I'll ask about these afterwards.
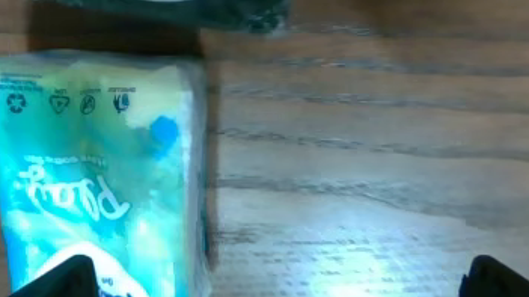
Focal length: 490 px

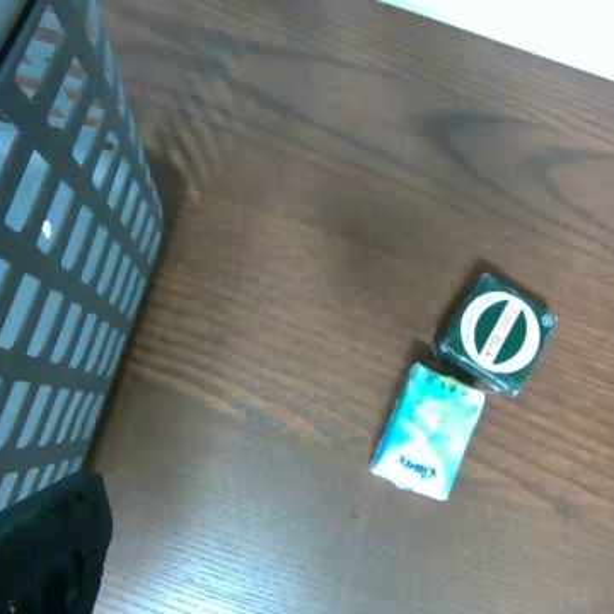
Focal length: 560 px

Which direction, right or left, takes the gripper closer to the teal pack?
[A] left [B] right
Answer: [B]
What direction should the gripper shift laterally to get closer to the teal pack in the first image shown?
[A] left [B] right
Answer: [A]
